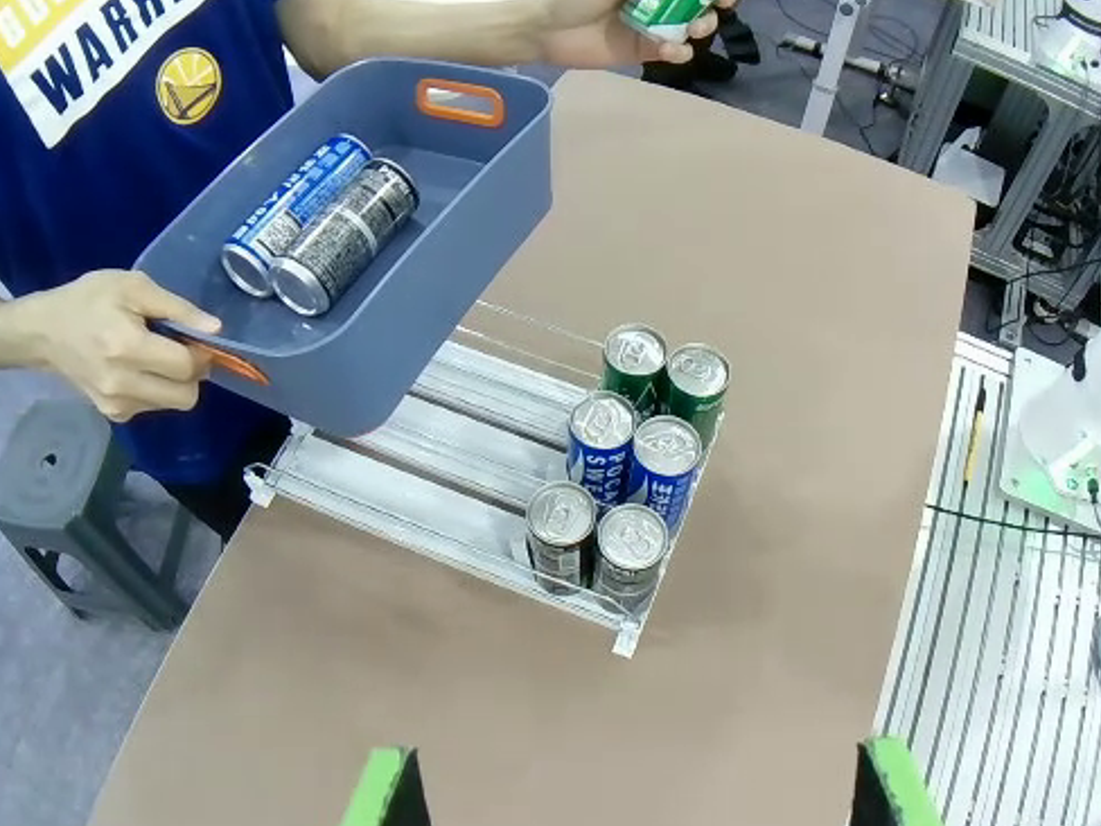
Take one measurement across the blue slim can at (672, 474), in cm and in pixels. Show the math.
Actual size ≈ 5.0 cm
Endpoints: (632, 464), (695, 480)
Size in the image = √((695 - 632)² + (480 - 464)²) = 65 px
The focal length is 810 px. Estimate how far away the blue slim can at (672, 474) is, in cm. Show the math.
Depth = focal length × actual size / size in the image = 810 × 5.0 / 65 = 62.3 cm
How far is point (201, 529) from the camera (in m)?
1.605
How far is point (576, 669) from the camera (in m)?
0.668
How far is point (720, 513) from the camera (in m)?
0.744
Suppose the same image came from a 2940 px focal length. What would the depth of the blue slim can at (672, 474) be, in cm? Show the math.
Depth = focal length × actual size / size in the image = 2940 × 5.0 / 65 = 226.2 cm
